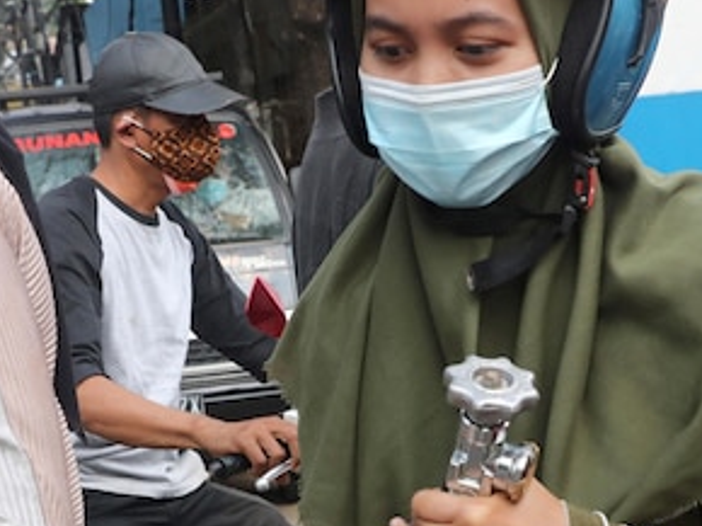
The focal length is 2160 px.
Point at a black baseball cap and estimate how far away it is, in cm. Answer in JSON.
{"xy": [156, 78], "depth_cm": 326.4}
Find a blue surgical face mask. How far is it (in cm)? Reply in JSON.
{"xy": [461, 134], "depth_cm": 181.8}
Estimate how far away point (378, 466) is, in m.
1.845
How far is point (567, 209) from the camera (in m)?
1.840
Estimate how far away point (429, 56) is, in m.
1.819
